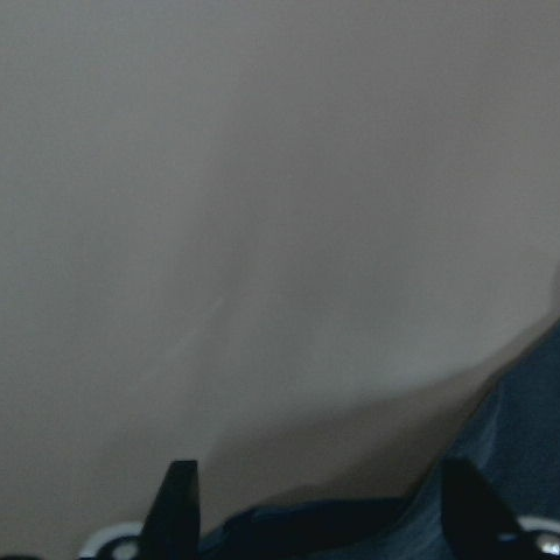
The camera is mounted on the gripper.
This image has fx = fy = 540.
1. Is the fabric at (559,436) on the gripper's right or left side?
right
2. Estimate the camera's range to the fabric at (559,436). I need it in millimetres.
approx. 254 mm
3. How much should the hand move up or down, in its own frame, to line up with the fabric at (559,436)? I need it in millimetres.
down by 25 mm
